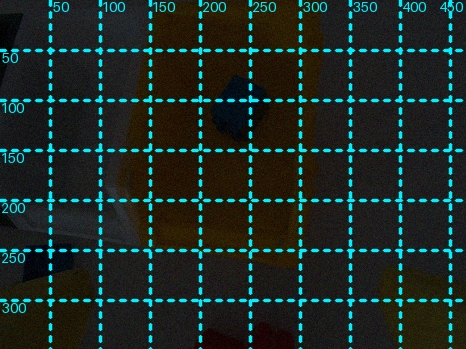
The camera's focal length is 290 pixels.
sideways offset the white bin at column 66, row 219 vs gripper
0.134 m to the left, roughly.
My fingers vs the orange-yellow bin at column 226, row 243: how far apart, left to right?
Close to 0.004 m to the left.
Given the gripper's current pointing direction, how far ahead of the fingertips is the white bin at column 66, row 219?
Close to 0.122 m.
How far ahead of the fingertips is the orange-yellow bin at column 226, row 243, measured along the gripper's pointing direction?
0.095 m along the approach axis.
